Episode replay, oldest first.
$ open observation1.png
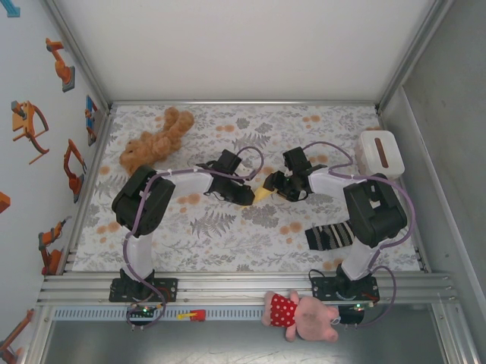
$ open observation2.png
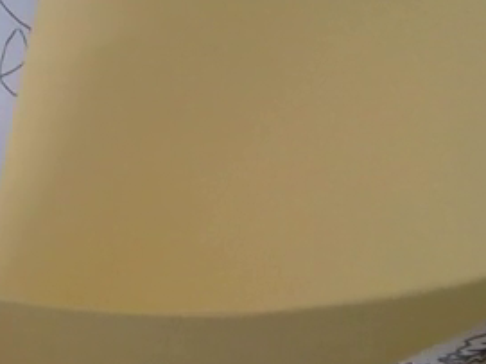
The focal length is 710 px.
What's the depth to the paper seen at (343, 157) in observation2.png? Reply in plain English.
The paper seen at (343, 157) in observation2.png sits about 8.3 cm away.

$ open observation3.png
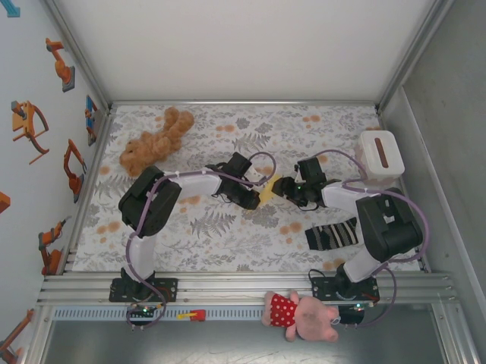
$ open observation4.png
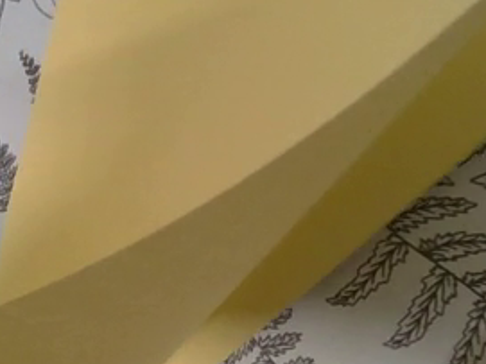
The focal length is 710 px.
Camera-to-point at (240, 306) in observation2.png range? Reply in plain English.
That's 9.4 cm.

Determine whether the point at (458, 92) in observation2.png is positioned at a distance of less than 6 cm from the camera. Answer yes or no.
no

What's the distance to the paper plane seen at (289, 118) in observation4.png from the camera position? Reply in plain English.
About 9.8 cm from the camera.

